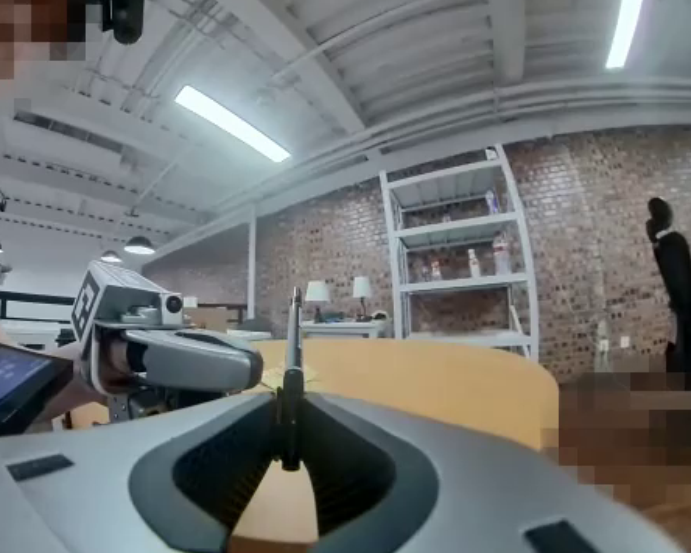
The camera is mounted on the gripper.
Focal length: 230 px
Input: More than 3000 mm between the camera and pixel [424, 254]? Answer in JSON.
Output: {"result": false}
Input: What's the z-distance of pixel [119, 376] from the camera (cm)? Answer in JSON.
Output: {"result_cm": 12}
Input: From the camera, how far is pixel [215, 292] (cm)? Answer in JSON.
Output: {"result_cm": 362}
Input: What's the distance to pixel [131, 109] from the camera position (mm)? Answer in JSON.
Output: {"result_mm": 1440}
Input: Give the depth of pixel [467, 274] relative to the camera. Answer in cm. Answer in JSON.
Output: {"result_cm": 215}
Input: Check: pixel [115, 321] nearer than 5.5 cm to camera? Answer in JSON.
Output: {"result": false}
